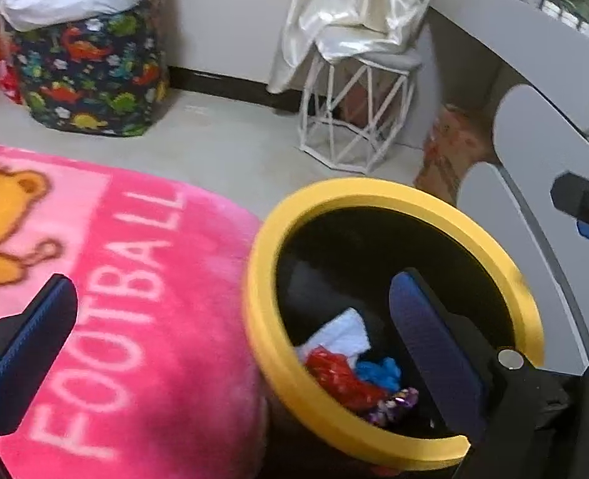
The estimated depth of point (251, 31) from the camera is 1.250 m.
Seen from the camera, point (438, 16) lies at a depth of 1.143 m.
For point (430, 124) versus point (124, 465), the deeper object is point (430, 124).
Relative to the camera, point (292, 64) sits at a depth of 1.161 m.
